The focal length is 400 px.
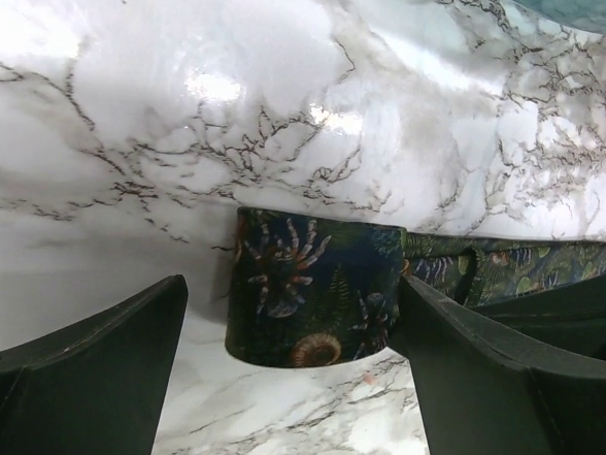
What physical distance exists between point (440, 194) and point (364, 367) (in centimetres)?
10.9

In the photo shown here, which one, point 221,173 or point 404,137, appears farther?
point 404,137

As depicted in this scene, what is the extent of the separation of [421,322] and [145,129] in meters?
0.111

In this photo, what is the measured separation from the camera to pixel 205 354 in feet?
0.577

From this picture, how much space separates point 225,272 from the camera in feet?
0.559

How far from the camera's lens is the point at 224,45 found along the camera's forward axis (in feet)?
0.479

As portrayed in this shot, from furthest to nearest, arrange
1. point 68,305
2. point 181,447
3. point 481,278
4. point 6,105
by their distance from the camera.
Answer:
point 481,278 → point 181,447 → point 68,305 → point 6,105

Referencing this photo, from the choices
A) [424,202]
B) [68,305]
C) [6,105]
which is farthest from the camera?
[424,202]

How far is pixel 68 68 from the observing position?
12.4 cm

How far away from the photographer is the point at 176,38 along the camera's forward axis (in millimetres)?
138

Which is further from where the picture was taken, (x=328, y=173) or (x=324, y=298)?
(x=328, y=173)

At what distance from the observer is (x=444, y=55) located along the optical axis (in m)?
0.201

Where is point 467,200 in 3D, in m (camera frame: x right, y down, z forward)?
(0.099, -0.016, 0.241)

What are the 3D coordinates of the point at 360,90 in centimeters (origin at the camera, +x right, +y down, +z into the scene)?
(2.6, -6.1, 18.1)

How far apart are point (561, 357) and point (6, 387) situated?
9.5 centimetres

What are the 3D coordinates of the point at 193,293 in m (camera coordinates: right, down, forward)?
(-0.045, 0.027, 0.165)

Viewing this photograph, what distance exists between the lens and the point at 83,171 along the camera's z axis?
134 mm

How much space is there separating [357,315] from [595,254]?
0.282 m

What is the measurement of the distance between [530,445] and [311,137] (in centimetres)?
13.8

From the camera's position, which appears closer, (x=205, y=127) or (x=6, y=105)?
(x=6, y=105)

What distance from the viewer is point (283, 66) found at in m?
0.160

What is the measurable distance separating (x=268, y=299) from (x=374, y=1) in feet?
0.436

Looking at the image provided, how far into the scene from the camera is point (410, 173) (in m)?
0.211
